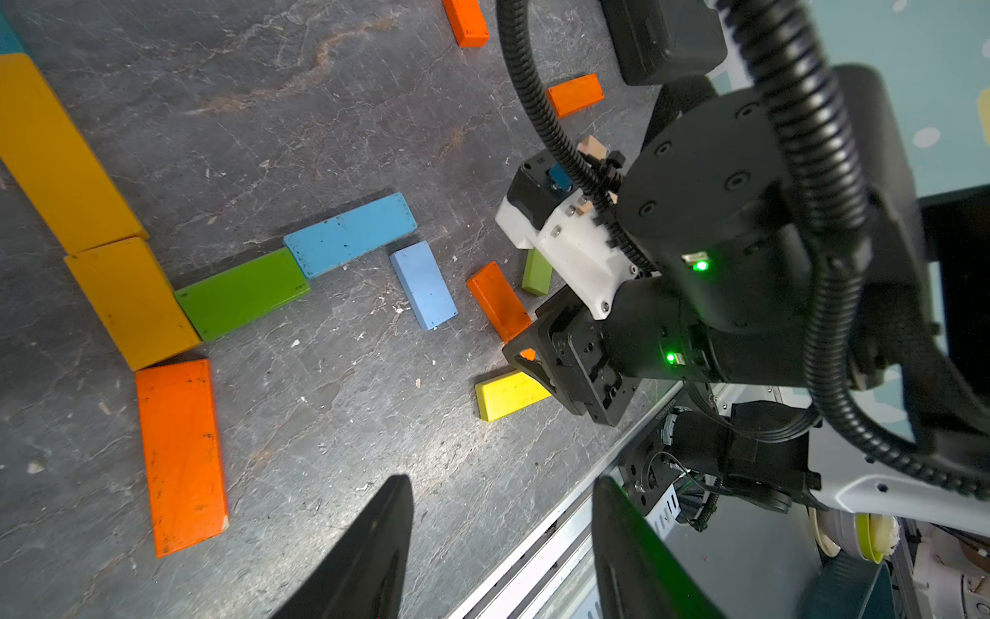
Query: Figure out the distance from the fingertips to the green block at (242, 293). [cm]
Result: 19.2
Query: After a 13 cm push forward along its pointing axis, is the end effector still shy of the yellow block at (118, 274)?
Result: Nope.
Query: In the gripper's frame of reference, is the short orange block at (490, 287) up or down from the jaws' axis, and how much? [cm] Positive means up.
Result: -3.7
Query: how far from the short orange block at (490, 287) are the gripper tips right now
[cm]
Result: 21.1
